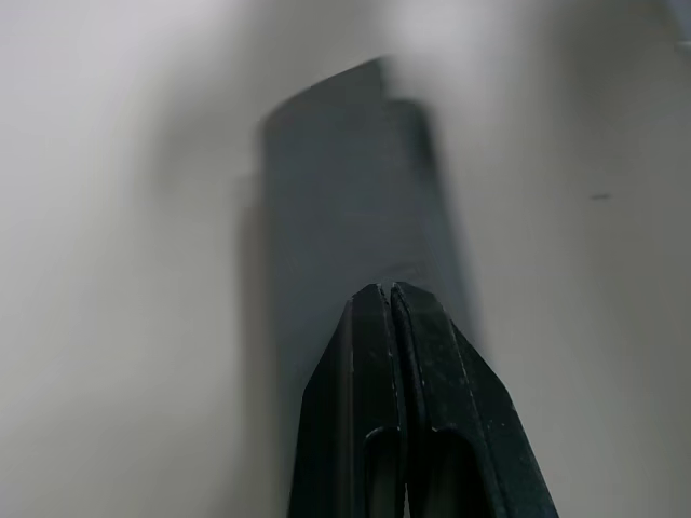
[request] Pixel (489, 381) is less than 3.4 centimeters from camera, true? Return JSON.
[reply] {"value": false}
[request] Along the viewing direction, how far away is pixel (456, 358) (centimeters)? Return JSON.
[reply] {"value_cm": 6.7}
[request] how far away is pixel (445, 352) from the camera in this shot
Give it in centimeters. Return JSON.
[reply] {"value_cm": 6.8}
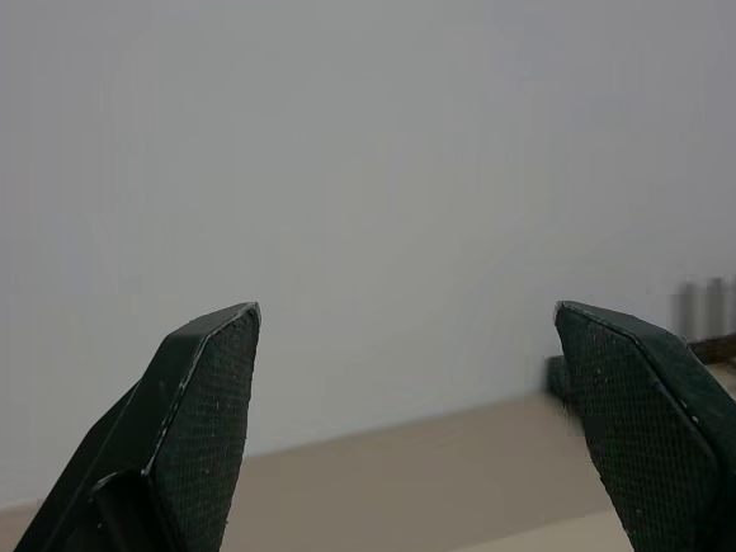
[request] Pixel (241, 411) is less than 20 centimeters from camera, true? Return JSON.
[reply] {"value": true}
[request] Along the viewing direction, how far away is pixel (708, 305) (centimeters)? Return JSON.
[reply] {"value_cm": 67.8}
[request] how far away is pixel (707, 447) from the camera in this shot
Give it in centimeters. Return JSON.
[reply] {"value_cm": 6.0}
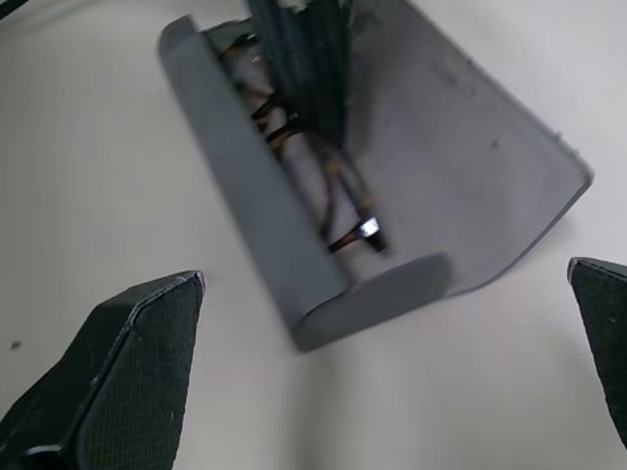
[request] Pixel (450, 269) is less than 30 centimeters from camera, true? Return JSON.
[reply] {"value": true}
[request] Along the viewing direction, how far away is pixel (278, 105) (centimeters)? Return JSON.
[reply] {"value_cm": 20.9}
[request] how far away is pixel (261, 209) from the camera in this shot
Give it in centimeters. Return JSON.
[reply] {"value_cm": 17.8}
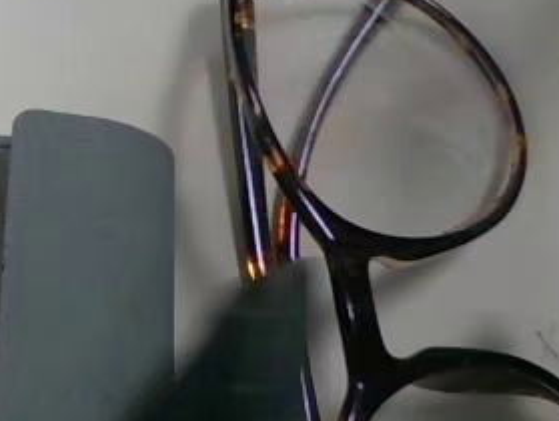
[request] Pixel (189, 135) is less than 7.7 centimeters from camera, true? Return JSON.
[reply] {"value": false}
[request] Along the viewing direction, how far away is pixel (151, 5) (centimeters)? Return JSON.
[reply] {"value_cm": 15.0}
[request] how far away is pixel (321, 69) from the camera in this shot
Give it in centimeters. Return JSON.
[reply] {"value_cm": 13.9}
